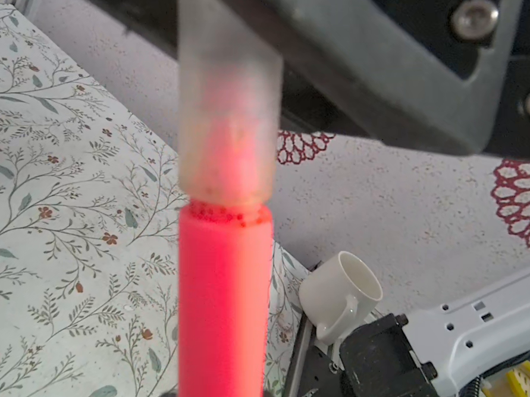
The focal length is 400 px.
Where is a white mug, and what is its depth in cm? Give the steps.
Location: (338, 291)
Opposite edges: (309, 319), (369, 269)
Size in the image = √((369 - 309)² + (319 - 269)²) = 78 px
Physical size ≈ 11.3 cm
Distance = focal length · physical size / size in the image = 400 · 11.3 / 78 = 57.9 cm
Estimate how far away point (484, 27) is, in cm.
7.3
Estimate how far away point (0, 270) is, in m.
0.362
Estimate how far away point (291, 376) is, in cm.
48.4
